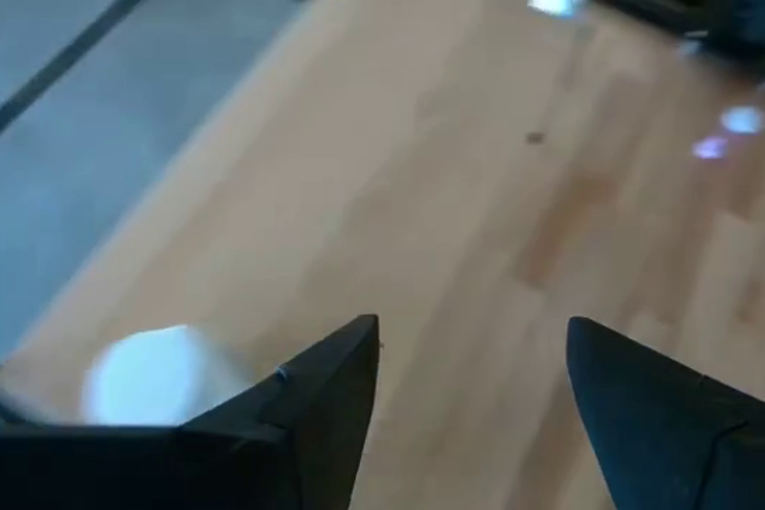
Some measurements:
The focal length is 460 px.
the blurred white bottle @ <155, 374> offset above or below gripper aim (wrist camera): 4 cm down
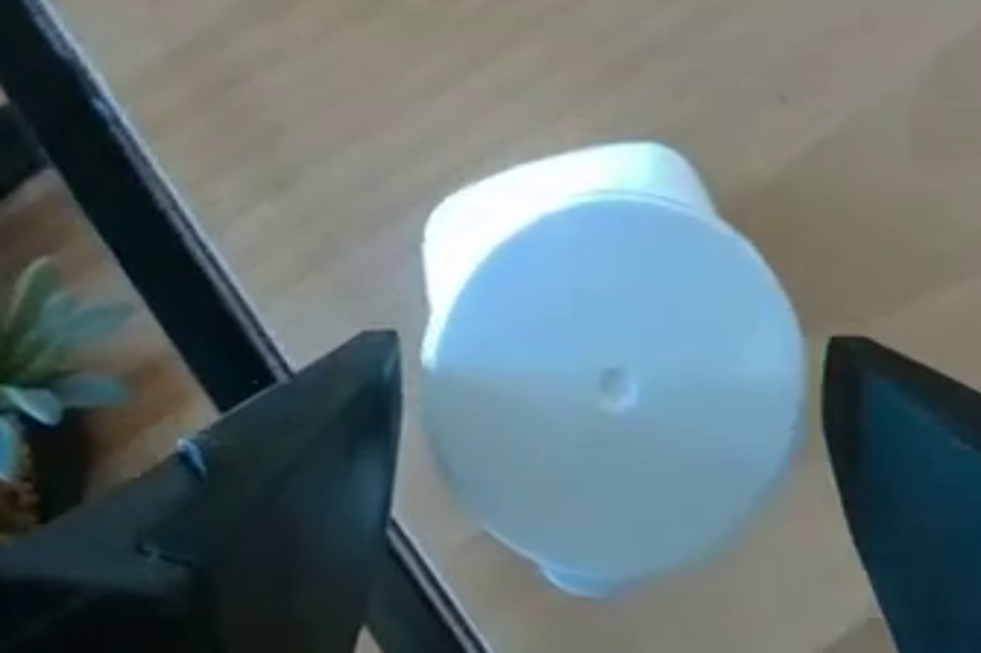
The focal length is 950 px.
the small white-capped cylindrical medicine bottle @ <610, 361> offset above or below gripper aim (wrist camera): 1 cm up
